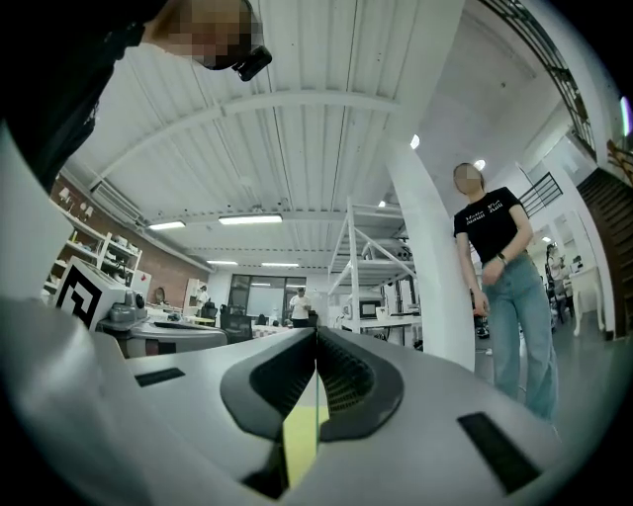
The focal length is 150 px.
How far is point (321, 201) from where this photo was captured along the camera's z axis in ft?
8.161

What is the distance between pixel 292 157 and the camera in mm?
1708

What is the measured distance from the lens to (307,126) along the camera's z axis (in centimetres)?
133.8

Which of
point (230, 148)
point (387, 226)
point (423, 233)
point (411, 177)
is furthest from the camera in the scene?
point (230, 148)

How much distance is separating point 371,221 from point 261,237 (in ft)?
10.342

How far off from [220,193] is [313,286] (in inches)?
156.37

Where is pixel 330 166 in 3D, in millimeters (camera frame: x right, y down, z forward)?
(194, -1166, 1840)

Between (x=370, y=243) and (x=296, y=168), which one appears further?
(x=296, y=168)

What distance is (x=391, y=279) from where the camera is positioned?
4.915ft

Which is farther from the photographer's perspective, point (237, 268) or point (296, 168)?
point (237, 268)

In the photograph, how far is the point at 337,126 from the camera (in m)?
1.319

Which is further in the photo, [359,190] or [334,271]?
[334,271]

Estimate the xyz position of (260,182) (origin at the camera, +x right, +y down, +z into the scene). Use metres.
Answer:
(-0.855, -1.082, 2.081)

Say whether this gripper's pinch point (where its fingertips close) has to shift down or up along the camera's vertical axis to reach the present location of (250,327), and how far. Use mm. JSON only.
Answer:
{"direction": "down", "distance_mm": 1066}

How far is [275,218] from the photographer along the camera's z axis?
235.1cm

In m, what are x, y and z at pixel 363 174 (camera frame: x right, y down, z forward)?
(0.668, -1.117, 1.925)

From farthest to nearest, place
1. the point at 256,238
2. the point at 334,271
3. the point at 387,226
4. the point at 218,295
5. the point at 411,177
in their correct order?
the point at 218,295
the point at 256,238
the point at 334,271
the point at 387,226
the point at 411,177

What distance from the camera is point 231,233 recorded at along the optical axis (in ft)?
11.704

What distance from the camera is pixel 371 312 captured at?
1155mm

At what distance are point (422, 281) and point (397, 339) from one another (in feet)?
15.023

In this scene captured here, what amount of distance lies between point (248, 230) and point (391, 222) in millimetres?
3195

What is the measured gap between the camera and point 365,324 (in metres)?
0.826

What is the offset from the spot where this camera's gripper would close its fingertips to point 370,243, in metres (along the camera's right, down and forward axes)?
(0.398, -0.120, 0.938)

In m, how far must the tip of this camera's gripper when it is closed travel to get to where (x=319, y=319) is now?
5.308

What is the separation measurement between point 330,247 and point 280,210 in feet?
6.498

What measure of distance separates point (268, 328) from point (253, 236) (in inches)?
93.96

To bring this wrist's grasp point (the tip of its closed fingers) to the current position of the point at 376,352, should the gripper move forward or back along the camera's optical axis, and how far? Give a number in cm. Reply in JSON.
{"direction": "back", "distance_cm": 4.0}
